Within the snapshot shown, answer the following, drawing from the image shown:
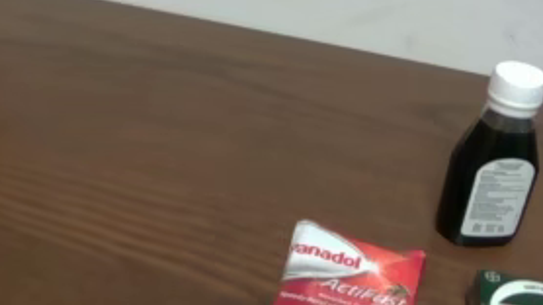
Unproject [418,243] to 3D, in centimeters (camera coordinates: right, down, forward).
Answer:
(9.0, 5.5, 38.1)

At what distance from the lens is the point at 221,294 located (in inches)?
13.34

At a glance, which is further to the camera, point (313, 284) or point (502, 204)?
point (502, 204)

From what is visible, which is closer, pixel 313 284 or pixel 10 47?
pixel 313 284

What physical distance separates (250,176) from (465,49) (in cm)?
27.7

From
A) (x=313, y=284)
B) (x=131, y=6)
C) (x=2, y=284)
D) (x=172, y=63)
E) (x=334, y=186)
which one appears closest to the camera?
(x=313, y=284)

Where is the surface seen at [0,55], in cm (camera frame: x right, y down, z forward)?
(-23.1, -8.3, 55.9)

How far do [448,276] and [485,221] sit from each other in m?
0.04

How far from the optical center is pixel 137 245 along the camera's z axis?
0.37 m

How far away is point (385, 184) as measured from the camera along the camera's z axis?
43.3 centimetres

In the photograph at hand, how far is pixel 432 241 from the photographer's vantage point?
384mm

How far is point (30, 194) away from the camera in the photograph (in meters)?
0.40

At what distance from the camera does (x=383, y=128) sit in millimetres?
498

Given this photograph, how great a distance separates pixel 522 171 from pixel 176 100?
0.910 ft

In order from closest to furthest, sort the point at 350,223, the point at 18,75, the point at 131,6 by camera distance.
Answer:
the point at 350,223, the point at 18,75, the point at 131,6

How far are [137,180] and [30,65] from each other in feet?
0.65

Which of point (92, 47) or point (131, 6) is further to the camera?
point (131, 6)

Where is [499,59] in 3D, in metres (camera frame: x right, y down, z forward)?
(0.215, -0.087, 0.581)

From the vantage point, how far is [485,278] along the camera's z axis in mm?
321

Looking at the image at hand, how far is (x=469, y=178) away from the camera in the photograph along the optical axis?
35.2 cm

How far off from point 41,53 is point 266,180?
265 mm

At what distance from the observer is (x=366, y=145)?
473 mm

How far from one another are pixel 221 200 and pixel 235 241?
4.0cm
